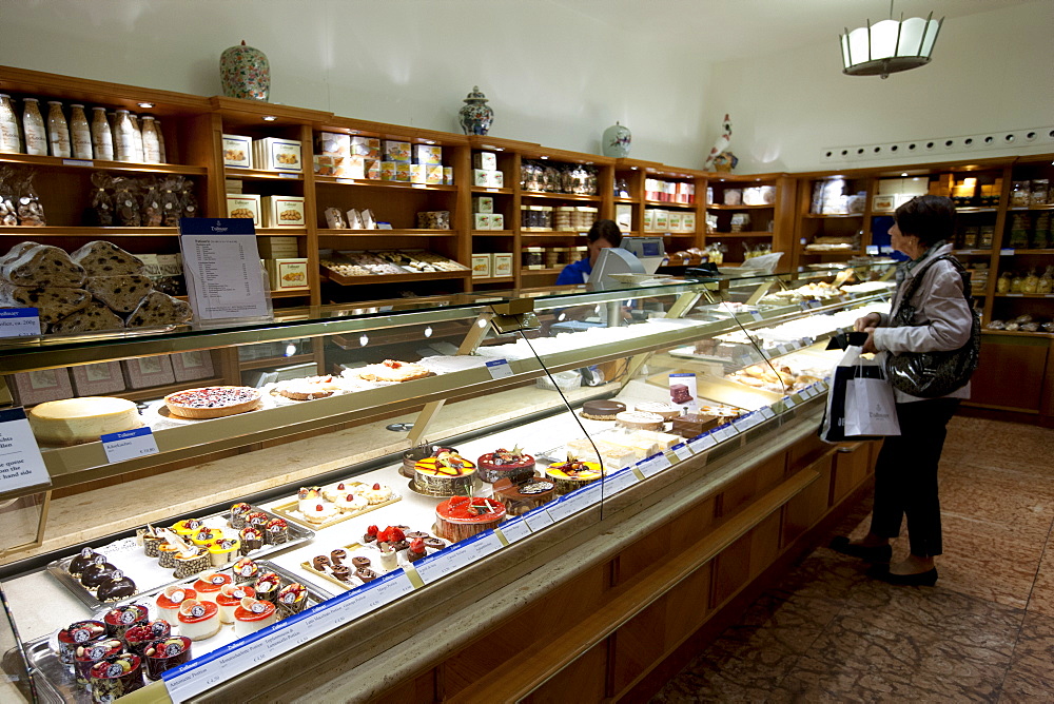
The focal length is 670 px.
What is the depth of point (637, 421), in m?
2.973
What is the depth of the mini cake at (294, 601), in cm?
162.3
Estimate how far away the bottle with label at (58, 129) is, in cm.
363.9
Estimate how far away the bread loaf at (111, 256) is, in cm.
167.9
